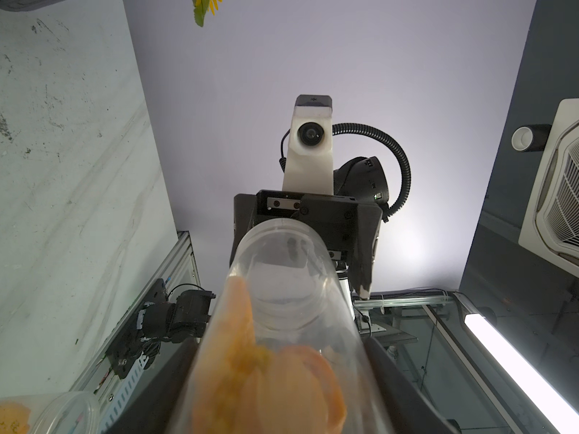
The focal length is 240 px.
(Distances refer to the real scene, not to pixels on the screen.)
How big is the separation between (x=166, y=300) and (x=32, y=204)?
1.204ft

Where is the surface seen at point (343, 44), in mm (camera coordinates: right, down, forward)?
(133, -399, 602)

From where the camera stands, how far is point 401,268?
86.9 cm

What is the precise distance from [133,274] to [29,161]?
26.5 centimetres

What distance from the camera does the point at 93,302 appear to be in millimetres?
385

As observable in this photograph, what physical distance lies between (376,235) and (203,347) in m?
0.15

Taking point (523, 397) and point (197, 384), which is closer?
point (197, 384)

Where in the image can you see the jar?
[288, 270]

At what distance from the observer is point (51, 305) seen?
31.2 cm

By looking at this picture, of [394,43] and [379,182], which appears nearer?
[379,182]

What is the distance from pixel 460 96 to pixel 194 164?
29.43 inches

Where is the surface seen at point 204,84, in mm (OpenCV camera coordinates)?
(-221, -322, 622)

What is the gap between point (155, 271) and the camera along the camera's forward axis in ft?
1.89

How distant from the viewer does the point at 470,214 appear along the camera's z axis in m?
0.79

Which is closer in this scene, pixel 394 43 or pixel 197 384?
pixel 197 384

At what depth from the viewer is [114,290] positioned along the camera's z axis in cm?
43.5

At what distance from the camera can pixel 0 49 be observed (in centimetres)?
26.7

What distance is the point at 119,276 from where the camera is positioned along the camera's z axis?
0.45 metres
